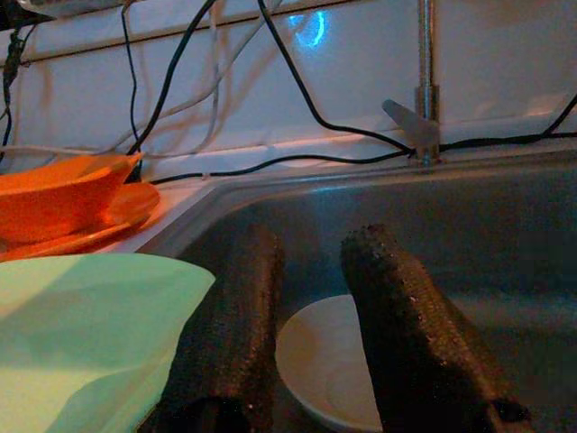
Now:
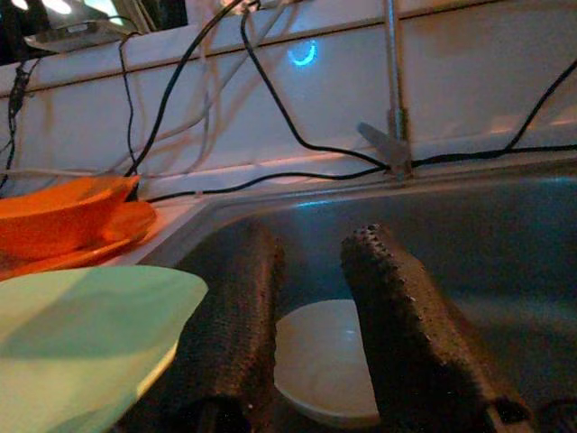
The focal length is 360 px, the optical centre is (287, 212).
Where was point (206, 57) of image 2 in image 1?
[216, 26]
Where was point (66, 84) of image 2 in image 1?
[65, 54]
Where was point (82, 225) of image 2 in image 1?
[78, 206]
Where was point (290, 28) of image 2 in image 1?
out of view
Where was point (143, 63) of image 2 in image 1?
[148, 32]
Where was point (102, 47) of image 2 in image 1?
[103, 13]
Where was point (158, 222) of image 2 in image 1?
[161, 205]
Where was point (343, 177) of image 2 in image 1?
[364, 161]
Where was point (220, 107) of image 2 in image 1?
[230, 82]
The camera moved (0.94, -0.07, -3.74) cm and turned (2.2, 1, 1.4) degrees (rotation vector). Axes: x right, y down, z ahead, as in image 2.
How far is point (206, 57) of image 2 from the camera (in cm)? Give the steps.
Match in image 1: (216, 26)
Lens distortion: small
With the camera's turn undone = (216, 26) rotated by (-2.2, -1, -1.4) degrees = (207, 44)
Disparity in y = 44 − 57 = -13 px
Pixels from centre = 44 − 212 = -168 px
Depth = (focal length × move down − pixels from centre × move ahead) ÷ disparity = (360 × (-0.07) − (-168) × (-3.74)) ÷ (-13) = (-25.2 − 628.32) ÷ (-13) = -653.52 ÷ (-13) = 50.3 cm
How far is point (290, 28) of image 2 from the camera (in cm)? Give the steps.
Match in image 1: out of view, so can't triangulate
Depth by eye ≈ 45.6 cm
